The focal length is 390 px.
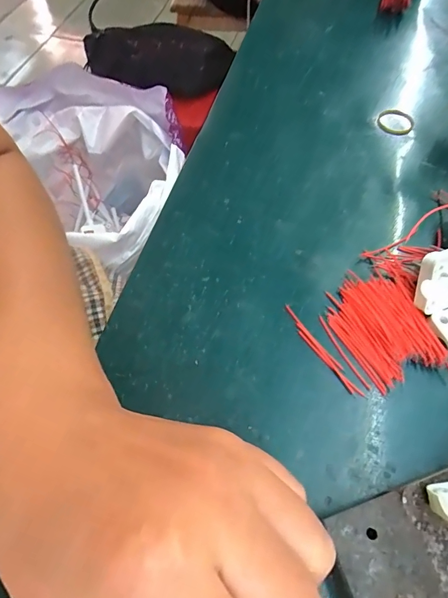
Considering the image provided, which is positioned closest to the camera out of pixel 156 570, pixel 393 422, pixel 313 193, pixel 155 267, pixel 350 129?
pixel 156 570

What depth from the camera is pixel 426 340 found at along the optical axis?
0.758ft

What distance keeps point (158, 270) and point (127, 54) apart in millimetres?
694

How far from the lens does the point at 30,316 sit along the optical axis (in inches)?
7.52

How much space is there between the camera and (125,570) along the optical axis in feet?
0.317

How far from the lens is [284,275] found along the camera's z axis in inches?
10.61

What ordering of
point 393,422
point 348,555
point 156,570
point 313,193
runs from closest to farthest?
point 156,570
point 348,555
point 393,422
point 313,193

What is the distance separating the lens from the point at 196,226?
288 millimetres

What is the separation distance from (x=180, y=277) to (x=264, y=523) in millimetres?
172

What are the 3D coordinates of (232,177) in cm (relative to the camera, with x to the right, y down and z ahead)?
(0.7, -9.9, 31.8)

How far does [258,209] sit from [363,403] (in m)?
0.158

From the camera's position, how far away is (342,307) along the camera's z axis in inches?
9.96

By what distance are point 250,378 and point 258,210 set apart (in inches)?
5.23

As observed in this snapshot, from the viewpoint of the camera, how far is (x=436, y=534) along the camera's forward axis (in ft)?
0.605

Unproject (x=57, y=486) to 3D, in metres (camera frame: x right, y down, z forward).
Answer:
(-0.051, 0.057, 0.120)

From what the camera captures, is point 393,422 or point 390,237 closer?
point 393,422

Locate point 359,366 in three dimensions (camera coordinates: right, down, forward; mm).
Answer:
(81, 40, 235)

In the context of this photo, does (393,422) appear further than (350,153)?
No

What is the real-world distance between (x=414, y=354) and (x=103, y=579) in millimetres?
197

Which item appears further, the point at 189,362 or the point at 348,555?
the point at 189,362

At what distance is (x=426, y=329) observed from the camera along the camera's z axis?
0.235 metres

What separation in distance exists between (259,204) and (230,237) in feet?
0.134

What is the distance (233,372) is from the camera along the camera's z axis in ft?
0.766
